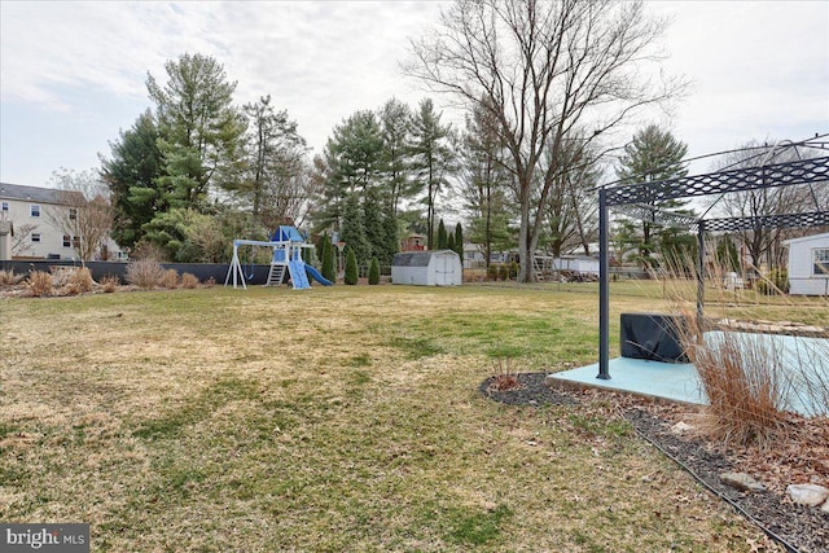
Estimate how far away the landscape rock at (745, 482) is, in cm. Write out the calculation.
Opposite edges: (723, 473), (764, 491)
Actual span ≈ 21.5 cm
Span in pixels = √((764 − 723)² + (491 − 473)²) = 45 px
Focal length ≈ 430 px
Depth = focal length × actual span / span in pixels = 430 × 21.5 / 45 = 205.4 cm
